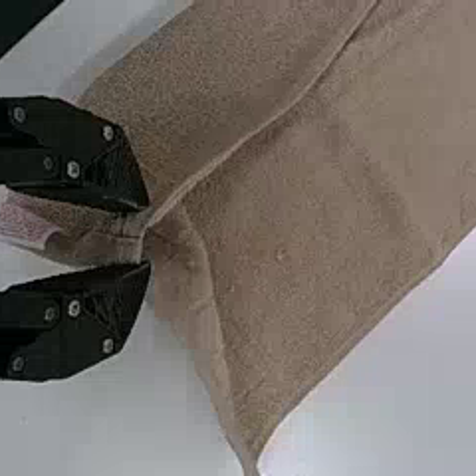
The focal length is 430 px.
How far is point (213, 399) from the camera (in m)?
0.26
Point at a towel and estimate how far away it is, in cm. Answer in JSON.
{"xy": [340, 123], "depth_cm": 29.6}
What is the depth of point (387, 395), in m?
0.32
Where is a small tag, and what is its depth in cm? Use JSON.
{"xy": [18, 229], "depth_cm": 21.4}
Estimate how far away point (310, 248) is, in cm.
29.0
